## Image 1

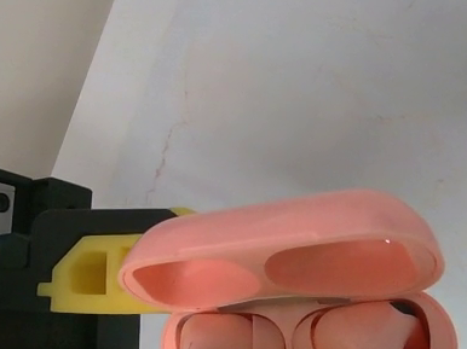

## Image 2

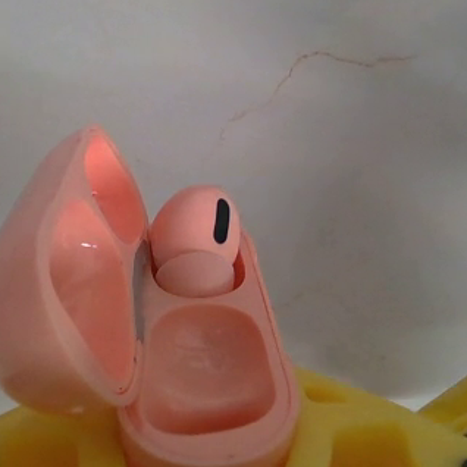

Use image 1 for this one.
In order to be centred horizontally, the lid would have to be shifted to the left.
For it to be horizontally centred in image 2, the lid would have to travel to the right.
